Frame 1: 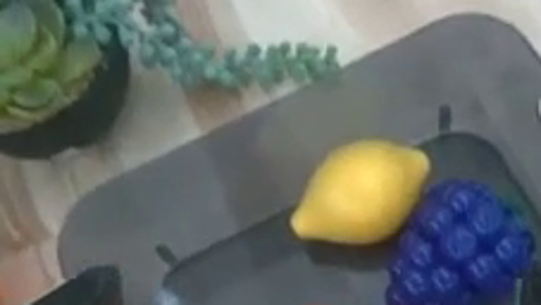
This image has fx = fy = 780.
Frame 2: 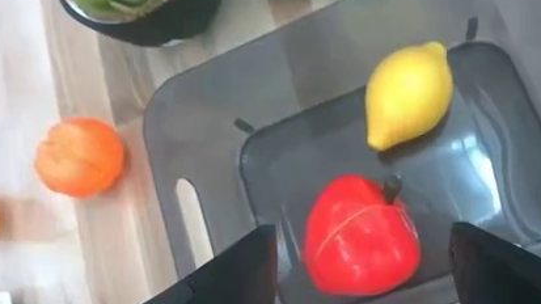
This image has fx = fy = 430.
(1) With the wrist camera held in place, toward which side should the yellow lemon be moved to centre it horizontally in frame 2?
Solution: Left.
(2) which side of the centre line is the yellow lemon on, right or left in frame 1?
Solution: Right.
